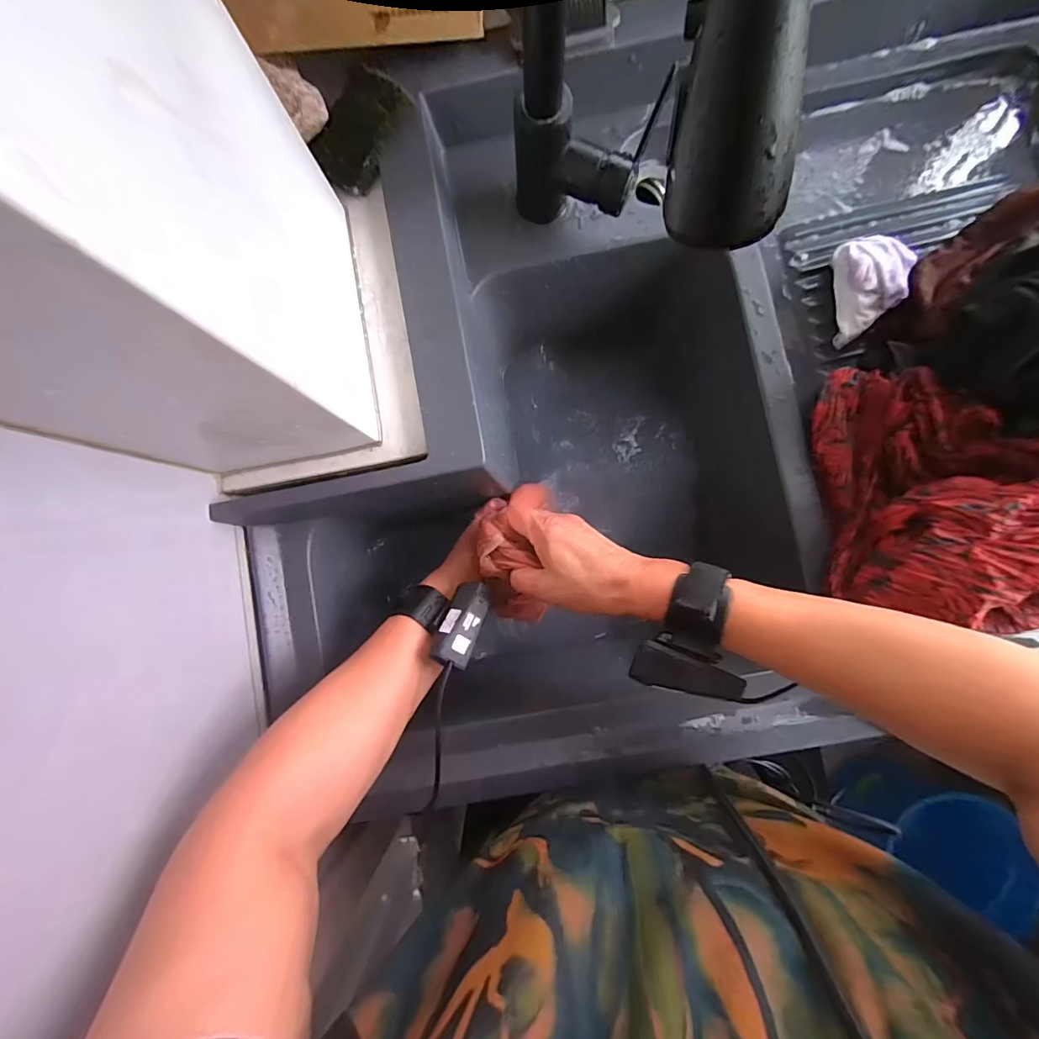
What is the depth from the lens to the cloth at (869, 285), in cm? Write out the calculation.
Opposite edges: (855, 238), (855, 341)
Physical span across the view ≈ 8.9 cm
Span in the image = 341 − 238 = 103 px
Focal length ≈ 470 px
Distance = focal length × physical span ÷ span in the image = 470 × 8.9 ÷ 103 = 40.6 cm
